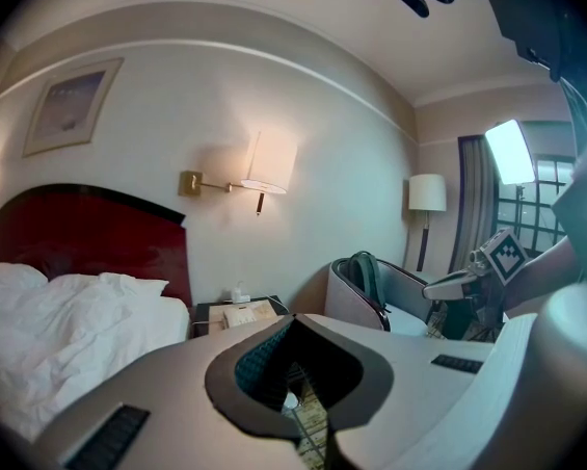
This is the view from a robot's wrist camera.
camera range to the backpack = 102.4 cm.
